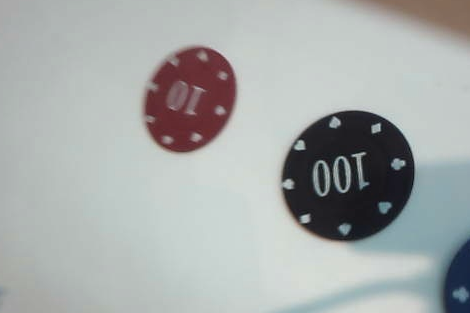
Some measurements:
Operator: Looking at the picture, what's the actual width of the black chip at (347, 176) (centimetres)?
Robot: 4 cm
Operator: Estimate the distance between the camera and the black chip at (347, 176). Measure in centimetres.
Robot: 13 cm
